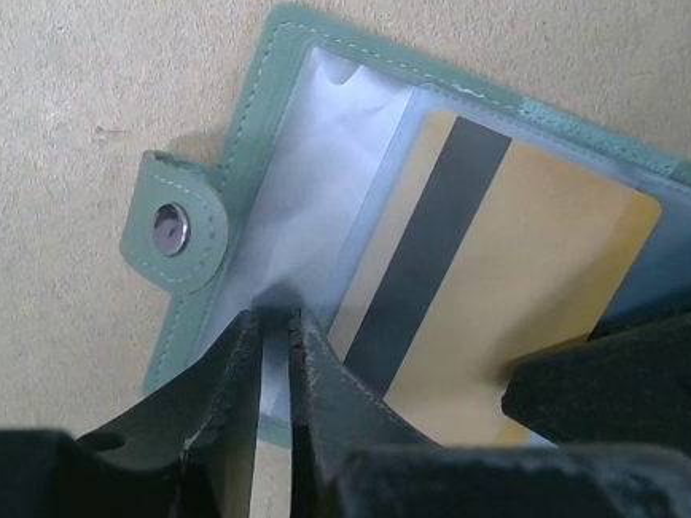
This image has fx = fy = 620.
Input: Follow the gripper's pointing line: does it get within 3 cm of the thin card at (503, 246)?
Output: no
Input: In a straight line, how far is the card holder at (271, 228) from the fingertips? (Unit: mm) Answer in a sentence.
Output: From the fingertips, the distance to the card holder at (271, 228) comes to 23 mm.
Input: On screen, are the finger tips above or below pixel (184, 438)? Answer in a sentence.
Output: In the image, the finger tips are above pixel (184, 438).
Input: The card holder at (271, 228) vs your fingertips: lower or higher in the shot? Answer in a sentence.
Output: In the shot, the card holder at (271, 228) appears higher than the fingertips.
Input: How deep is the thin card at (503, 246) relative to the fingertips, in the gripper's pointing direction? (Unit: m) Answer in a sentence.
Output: Projected onto the approach axis, the distance from the fingertips to the thin card at (503, 246) comes to 0.011 m.
